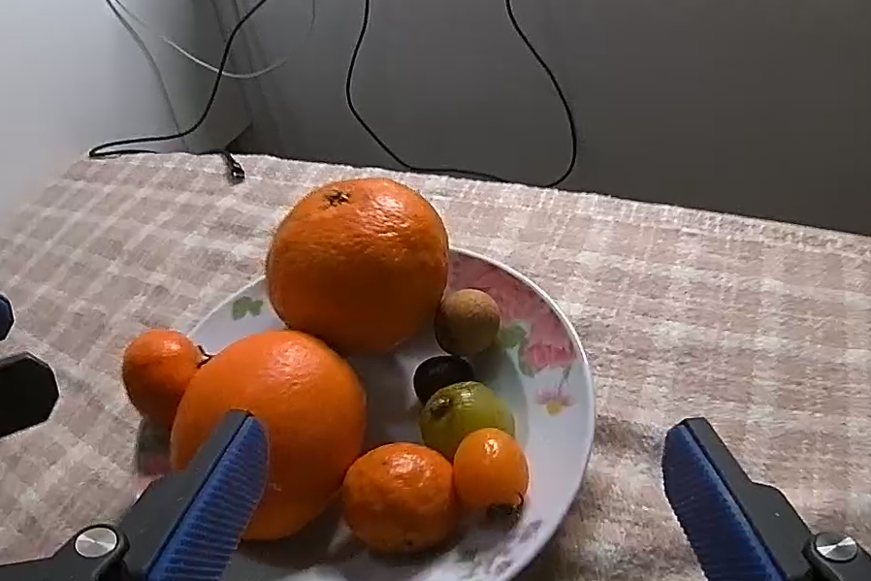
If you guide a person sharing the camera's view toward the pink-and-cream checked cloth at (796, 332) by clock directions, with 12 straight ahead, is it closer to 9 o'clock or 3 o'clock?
3 o'clock
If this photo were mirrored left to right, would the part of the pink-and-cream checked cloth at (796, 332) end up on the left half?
Yes
